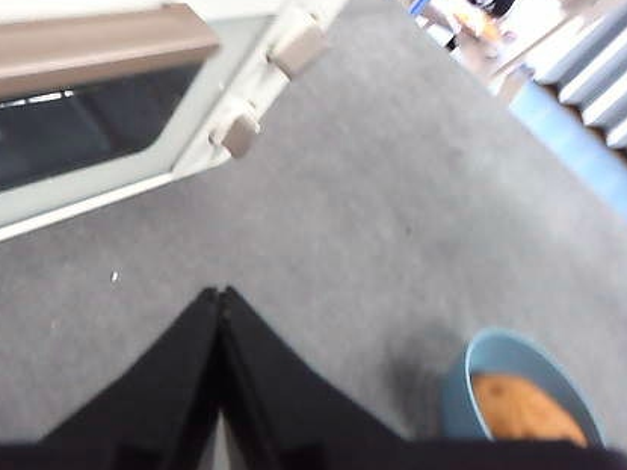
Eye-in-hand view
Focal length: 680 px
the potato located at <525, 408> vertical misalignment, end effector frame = 22.3 centimeters down.
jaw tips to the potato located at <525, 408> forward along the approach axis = 25.2 centimeters.
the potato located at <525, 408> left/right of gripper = Right.
